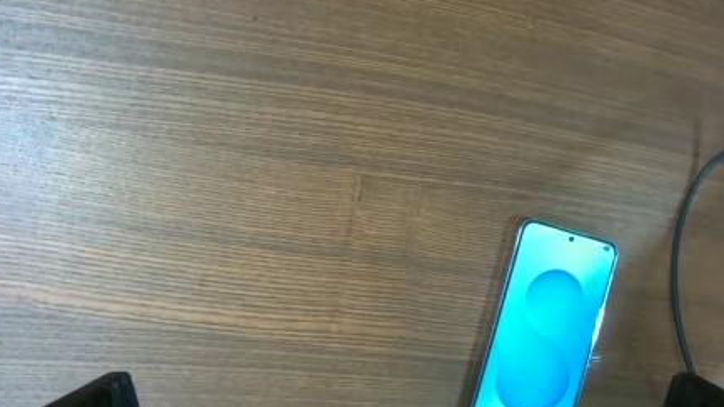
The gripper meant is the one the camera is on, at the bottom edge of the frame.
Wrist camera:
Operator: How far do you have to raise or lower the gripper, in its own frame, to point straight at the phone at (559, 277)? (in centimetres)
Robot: down 11.6 centimeters
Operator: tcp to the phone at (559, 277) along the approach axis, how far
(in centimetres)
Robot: approximately 21.7 centimeters
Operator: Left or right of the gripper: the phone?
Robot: right
